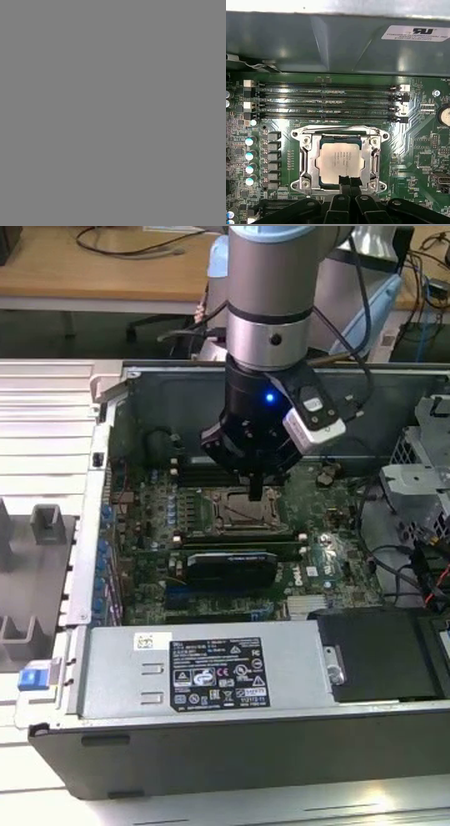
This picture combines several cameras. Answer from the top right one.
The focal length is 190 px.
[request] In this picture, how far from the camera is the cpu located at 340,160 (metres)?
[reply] Roughly 0.190 metres.
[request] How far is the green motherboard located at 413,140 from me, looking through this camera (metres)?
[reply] Close to 0.199 metres.
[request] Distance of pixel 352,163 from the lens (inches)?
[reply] Close to 7.5 inches.
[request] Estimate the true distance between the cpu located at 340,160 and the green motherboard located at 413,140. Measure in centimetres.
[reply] Around 8.3 centimetres.
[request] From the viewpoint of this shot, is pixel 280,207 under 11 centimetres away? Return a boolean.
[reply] False
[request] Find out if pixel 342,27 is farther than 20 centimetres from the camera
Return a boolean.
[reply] False
